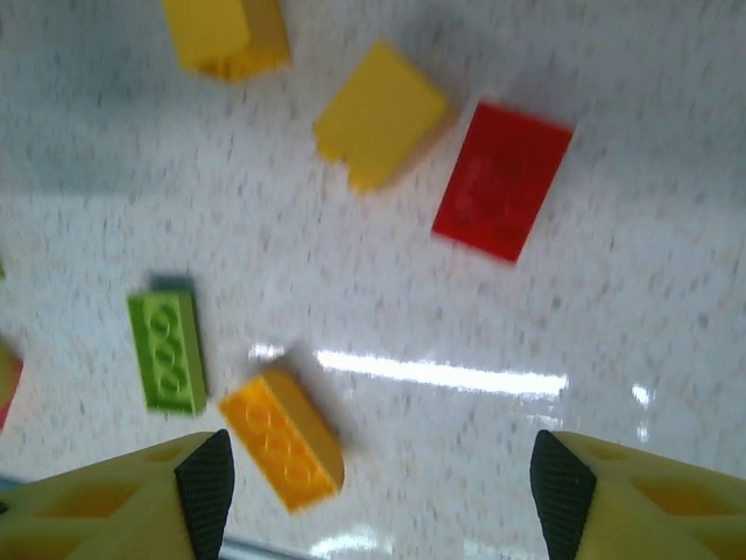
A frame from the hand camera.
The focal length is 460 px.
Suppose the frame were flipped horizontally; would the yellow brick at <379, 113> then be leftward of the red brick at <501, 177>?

no

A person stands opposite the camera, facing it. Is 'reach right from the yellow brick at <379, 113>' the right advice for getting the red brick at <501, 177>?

no

